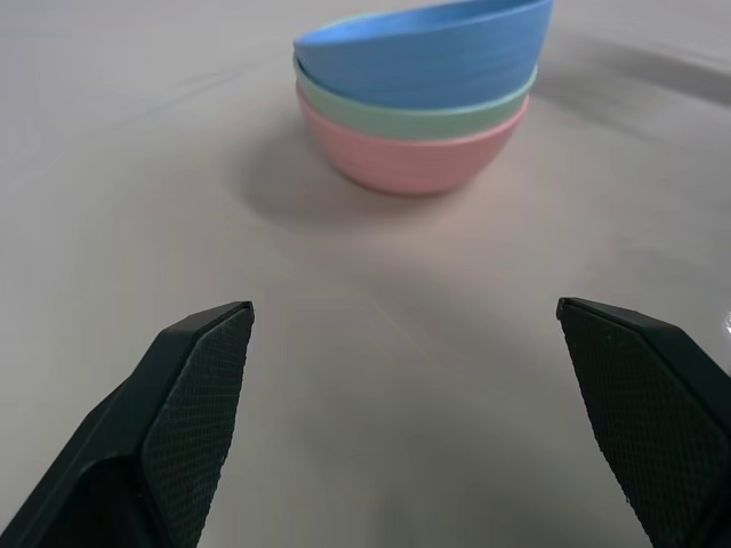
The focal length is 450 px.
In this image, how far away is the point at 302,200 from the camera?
0.833 feet

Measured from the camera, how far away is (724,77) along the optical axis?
36.4 cm

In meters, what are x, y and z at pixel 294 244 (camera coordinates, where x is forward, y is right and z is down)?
(0.232, -0.037, -0.016)

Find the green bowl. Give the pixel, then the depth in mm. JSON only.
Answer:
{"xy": [424, 114], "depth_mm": 206}

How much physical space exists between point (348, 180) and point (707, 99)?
29.3 centimetres

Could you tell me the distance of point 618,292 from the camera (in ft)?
0.693

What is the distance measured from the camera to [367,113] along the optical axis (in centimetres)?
21.3

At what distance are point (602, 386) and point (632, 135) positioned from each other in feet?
0.937

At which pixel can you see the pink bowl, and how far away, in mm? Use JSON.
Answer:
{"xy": [406, 159], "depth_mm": 230}

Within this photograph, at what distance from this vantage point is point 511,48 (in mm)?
193

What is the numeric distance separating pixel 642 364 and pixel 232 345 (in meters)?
0.072

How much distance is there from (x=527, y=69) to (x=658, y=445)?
7.55 inches

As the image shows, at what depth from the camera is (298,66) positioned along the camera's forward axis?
233 millimetres

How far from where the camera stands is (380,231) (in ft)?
0.779

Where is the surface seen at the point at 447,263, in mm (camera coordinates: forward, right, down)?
(223, 40, -6)

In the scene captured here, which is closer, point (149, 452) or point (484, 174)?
point (149, 452)

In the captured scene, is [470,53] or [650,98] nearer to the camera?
[470,53]

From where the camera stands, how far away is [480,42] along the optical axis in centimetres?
18.5
